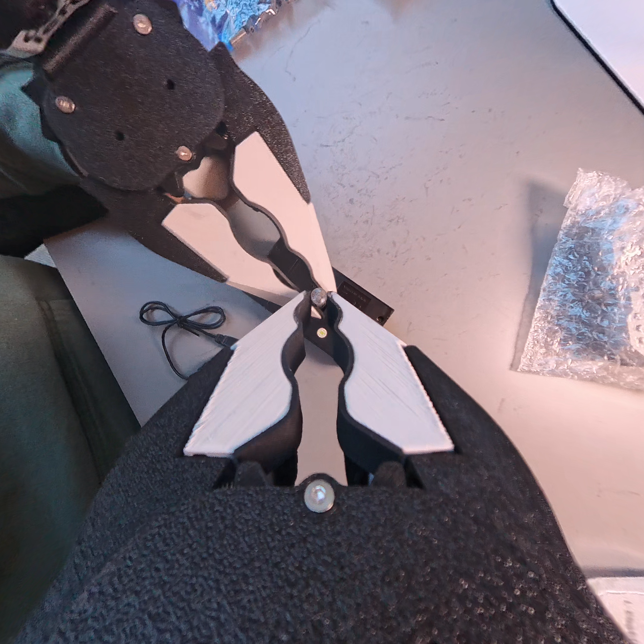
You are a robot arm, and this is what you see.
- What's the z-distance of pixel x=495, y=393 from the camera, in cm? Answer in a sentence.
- In camera coordinates, pixel x=495, y=393 has a depth of 21.4 cm.
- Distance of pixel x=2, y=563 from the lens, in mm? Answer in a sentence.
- The estimated depth of pixel x=2, y=563 from the camera is 136 mm.
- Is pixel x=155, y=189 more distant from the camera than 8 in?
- No
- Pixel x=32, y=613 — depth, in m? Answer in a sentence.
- The depth of pixel x=32, y=613 is 0.141 m.
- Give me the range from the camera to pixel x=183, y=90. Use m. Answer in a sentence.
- The distance between the lens and pixel x=183, y=90 is 0.115 m.
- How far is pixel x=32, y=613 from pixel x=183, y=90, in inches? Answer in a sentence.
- Taking depth into account, pixel x=32, y=613 and pixel x=183, y=90 are 10.6 in apart.
